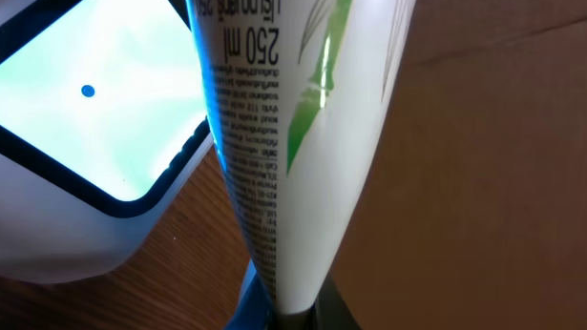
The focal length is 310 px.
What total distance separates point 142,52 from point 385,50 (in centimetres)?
9.5

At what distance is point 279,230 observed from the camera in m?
0.06

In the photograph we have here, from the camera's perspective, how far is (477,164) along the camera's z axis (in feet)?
0.78

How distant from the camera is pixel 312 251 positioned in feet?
0.21

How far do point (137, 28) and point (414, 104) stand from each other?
0.17 meters

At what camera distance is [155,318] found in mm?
189

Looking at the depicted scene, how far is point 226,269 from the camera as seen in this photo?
0.825 feet

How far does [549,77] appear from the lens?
0.589ft

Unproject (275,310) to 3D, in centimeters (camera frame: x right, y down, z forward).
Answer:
(-0.4, 3.3, 7.0)

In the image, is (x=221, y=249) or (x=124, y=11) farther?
(x=221, y=249)

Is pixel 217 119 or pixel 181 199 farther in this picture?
pixel 181 199

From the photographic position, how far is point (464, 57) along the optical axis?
183 millimetres

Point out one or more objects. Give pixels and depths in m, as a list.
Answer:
- tube [275,138]: 0.057 m
- glowing scanner [85,138]: 0.104 m

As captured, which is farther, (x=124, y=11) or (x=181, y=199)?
(x=181, y=199)

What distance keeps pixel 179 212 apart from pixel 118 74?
0.420ft

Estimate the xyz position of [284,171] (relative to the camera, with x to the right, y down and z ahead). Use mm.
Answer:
(-2, 1, 59)

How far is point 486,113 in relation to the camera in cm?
20.5

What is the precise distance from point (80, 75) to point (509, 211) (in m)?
0.31
